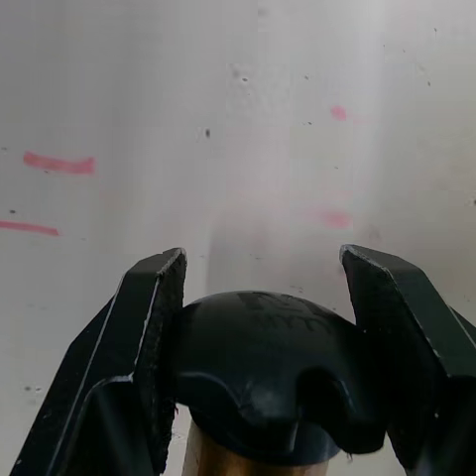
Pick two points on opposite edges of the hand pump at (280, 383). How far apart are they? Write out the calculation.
Real size ≈ 4.0 cm
Edges: (166, 383), (385, 383)
Apparent size = 385 − 166 = 219 px
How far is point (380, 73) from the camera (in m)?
0.14
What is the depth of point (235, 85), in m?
0.13
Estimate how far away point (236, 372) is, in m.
0.06
